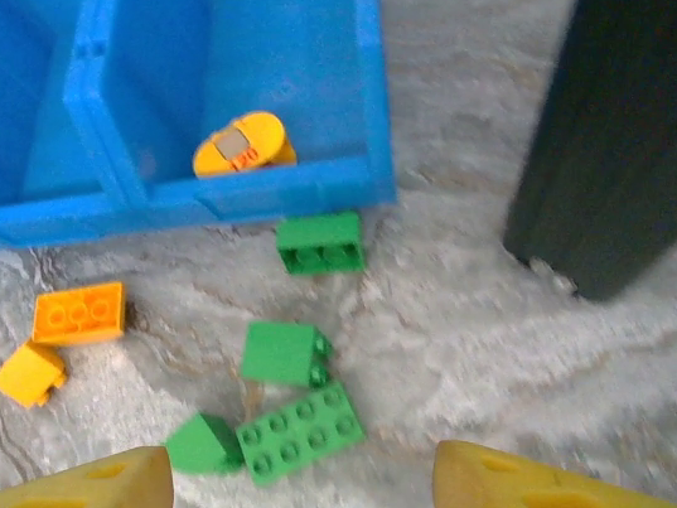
Q1. With pixel x growing to the right, is the x of the narrow green brick at 284,441 minus the x of the orange lego brick at 82,315 negative or positive?
A. positive
B. negative
A1. A

Q2. If columns are counted from the image's left edge, is the orange lego brick at 82,315's column number minus the green lego at 319,243's negative or positive?
A. negative
B. positive
A2. A

Q3. If the robot collected items in top-down order as shown in the photo, which of the narrow green brick at 284,441 or the orange lego brick at 82,315 would be collected later?
A. the orange lego brick
B. the narrow green brick
A3. B

Q4. Were the photo printed and hung upside down on a wall, which of the narrow green brick at 284,441 or the orange lego brick at 82,315 would be seen nearer the ceiling?
A. the orange lego brick
B. the narrow green brick
A4. B

